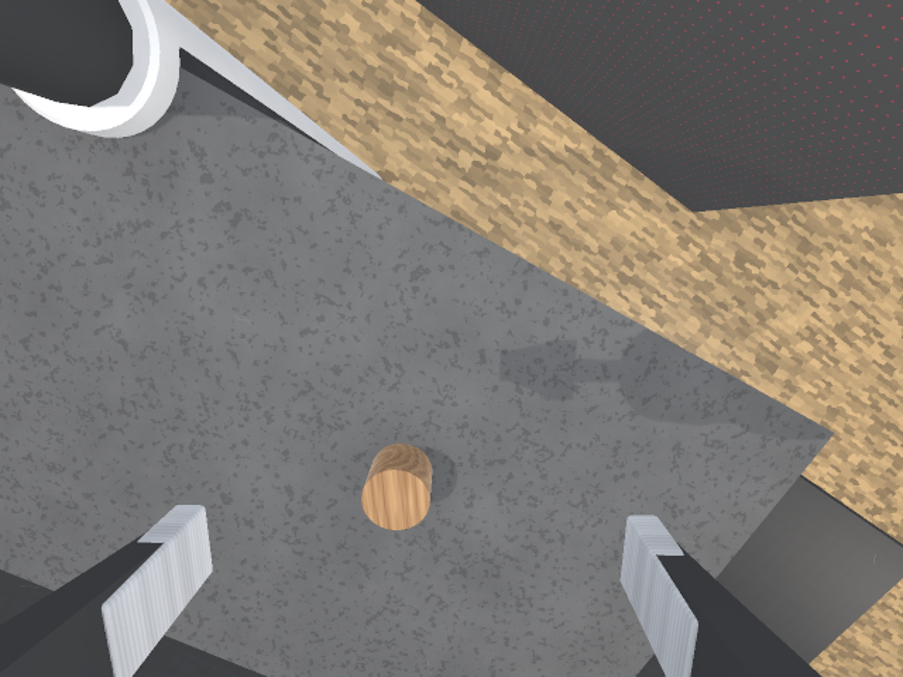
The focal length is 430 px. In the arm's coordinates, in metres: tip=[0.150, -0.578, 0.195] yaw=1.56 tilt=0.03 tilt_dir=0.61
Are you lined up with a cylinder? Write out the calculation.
Cylinder: at (398, 487)
Spot straight below the gripper: (438, 348)
Error right in the image ≈ -0.023 m
Error up in the image ≈ -0.081 m
Image right, in the arm's axes = (cos(yaw), sin(yaw)) = (cos(1.56), sin(1.56)) = (0.011, 1.000)
Image up, in the arm's axes = (-sin(yaw), cos(yaw)) = (-1.000, 0.011)
Move = error right * image right + error up * image up = -0.023 * (0.011, 1.000) + (-0.081) * (-1.000, 0.011) = (0.081, -0.024) m
Target = tip + move = (0.150, -0.578) + (0.081, -0.024) = (0.231, -0.602) m
Length of the move = sqrt(0.081^2 + (-0.024)^2) = 0.084 m
Lined up (within 0.02 m)? 0.084 >= 0.02, so no
